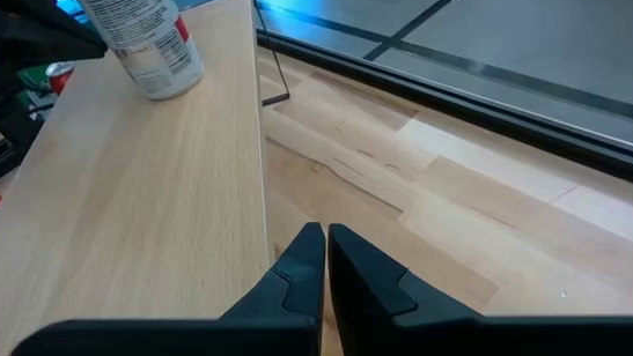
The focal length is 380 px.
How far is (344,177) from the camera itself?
14.79 inches

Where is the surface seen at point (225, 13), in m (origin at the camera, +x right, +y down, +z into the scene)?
(-0.089, -0.160, 0.360)

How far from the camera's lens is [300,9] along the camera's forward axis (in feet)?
8.175

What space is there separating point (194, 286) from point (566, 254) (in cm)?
26.3

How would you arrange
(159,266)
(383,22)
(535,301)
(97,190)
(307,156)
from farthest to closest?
(383,22) → (307,156) → (535,301) → (97,190) → (159,266)

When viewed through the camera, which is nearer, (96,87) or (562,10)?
(96,87)

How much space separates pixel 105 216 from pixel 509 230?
0.946 feet

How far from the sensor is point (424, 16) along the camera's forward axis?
81.71 inches

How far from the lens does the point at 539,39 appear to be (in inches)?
67.77

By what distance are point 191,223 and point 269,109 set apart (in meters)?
0.309

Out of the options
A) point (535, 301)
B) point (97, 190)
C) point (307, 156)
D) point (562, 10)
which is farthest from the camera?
point (562, 10)

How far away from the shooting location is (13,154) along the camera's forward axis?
0.594 m

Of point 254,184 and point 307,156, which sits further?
point 307,156

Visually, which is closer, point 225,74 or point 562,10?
point 225,74

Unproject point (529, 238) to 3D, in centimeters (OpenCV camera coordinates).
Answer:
(16.2, 4.6, 29.5)

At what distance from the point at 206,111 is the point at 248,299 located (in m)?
0.210

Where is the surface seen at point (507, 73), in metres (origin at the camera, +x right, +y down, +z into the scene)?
(0.811, -0.447, 1.639)

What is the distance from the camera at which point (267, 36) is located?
0.596 meters

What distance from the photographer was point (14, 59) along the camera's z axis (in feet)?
0.847

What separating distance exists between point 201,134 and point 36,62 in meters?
0.147

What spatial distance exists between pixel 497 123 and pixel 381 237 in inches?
6.44

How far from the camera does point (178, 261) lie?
0.175 metres

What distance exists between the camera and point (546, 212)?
0.305 metres
